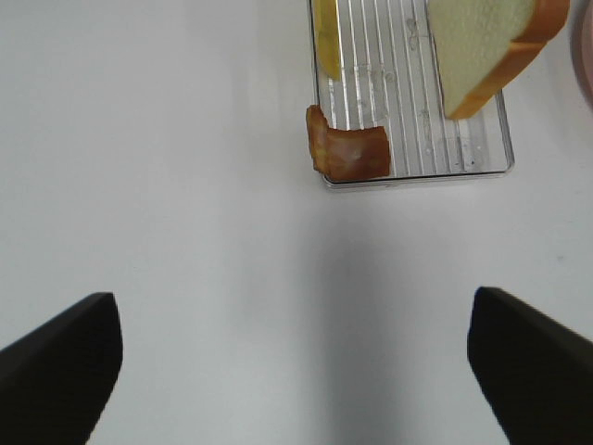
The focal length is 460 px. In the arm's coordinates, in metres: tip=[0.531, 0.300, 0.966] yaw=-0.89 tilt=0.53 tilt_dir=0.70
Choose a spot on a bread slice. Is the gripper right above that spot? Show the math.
Bread slice: pixel (486, 39)
Going straight down, the gripper lands at: (289, 295)
Gap right in the picture ≈ 0.125 m
Gap up in the picture ≈ 0.169 m
Picture right, in the arm's axes = (cos(yaw), sin(yaw)) = (cos(-0.89), sin(-0.89)) = (0.629, -0.777)
Picture up, in the arm's axes = (-sin(yaw), cos(yaw)) = (0.777, 0.629)
Move = gap right * picture right + gap up * picture up = 0.125 * (0.629, -0.777) + 0.169 * (0.777, 0.629) = (0.210, 0.009) m
Goal = tip + move = (0.531, 0.300) + (0.210, 0.009) = (0.741, 0.309) m
Distance to move = sqrt(0.210^2 + 0.009^2) = 0.210 m
Lined up (within 0.02 m)? 0.210 >= 0.02, so no
